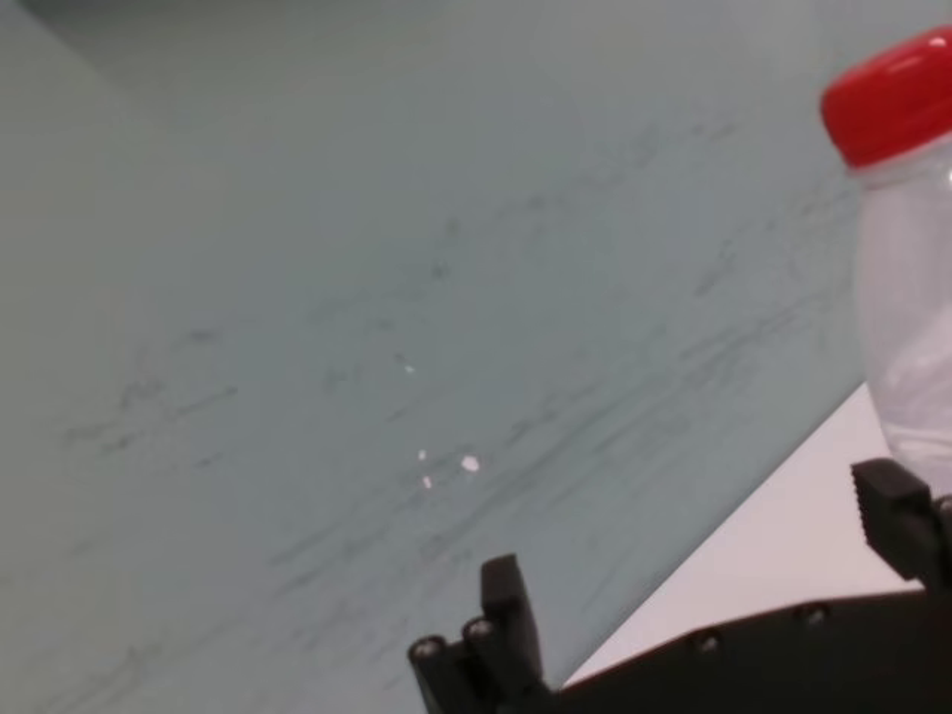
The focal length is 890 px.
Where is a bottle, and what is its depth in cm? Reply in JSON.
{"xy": [887, 110], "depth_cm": 18.0}
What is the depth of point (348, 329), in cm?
42.1
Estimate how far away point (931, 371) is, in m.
0.189
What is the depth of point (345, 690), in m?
0.398
